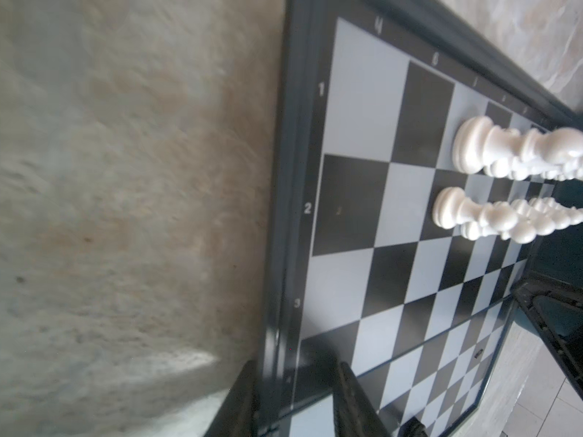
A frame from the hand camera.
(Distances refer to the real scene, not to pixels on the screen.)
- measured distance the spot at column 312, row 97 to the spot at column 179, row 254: 5.6 centimetres
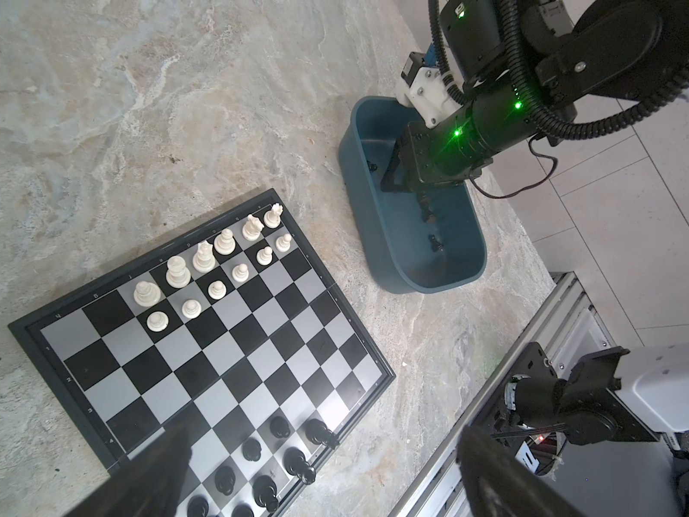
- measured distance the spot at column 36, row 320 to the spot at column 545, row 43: 43.1 centimetres
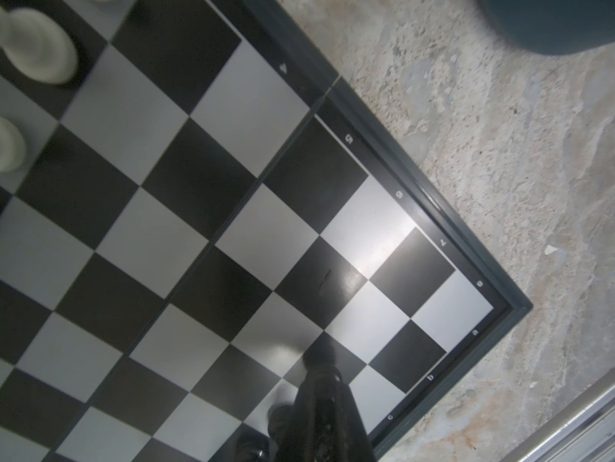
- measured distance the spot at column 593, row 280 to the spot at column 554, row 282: 2.5 centimetres
